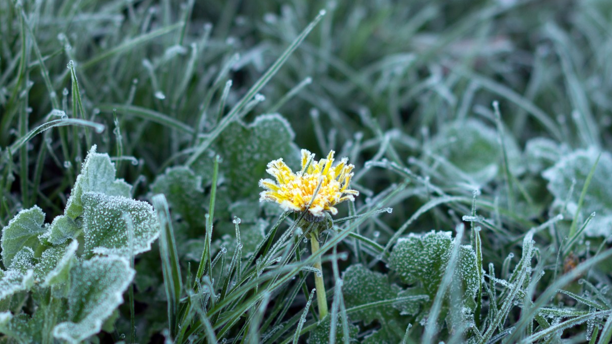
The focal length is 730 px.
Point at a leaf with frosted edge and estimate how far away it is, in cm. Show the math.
Location: (435, 264)
Endpoints: (392, 248), (478, 281)
Size in the image = sqrt((478 - 392)^2 + (281 - 248)^2) = 92 px
True size ≈ 3.1 cm
Distance = focal length * true size / size in the image = 730 * 3.1 / 92 = 24.6 cm
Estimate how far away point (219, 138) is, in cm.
27.9
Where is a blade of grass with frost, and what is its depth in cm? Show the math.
Location: (253, 91)
Endpoints: (186, 165), (324, 10)
Size in the image = sqrt((324 - 186)^2 + (165 - 10)^2) = 208 px
True size ≈ 7.6 cm
Distance = focal length * true size / size in the image = 730 * 7.6 / 208 = 26.7 cm
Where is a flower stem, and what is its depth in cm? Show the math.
Location: (319, 279)
Endpoints: (314, 232), (323, 317)
Size in the image = sqrt((323 - 314)^2 + (317 - 232)^2) = 85 px
True size ≈ 2.7 cm
Distance = focal length * true size / size in the image = 730 * 2.7 / 85 = 23.2 cm
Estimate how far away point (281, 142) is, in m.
0.273
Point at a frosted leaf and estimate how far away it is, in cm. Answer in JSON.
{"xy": [604, 193], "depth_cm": 29.2}
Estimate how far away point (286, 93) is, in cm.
35.5
